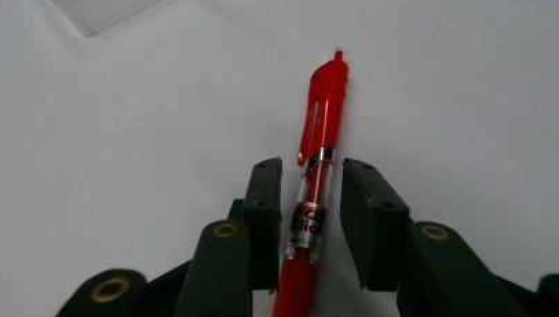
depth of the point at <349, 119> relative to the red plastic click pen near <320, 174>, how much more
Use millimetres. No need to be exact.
36 mm behind.
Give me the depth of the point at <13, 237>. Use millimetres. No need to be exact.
The depth is 116 mm.
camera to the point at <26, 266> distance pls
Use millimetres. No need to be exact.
Its depth is about 111 mm.
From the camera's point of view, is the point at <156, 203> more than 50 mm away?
Yep
